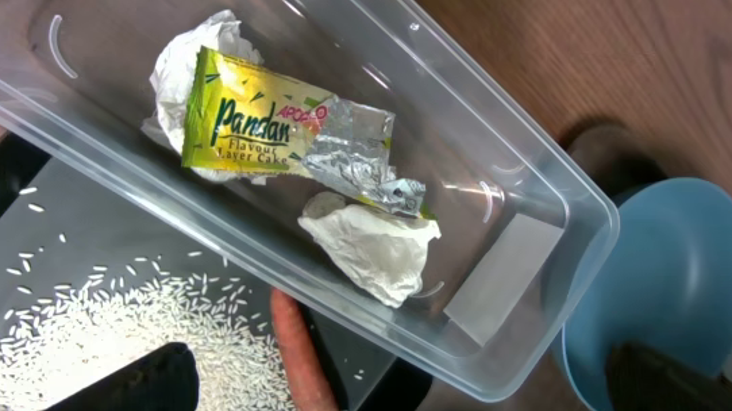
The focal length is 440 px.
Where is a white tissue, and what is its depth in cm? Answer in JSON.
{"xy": [373, 241], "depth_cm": 26.2}
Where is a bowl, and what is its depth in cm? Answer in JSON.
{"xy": [667, 298], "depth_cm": 40.5}
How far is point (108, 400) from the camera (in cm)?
6.8
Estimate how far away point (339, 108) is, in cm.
25.2
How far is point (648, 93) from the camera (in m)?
0.369
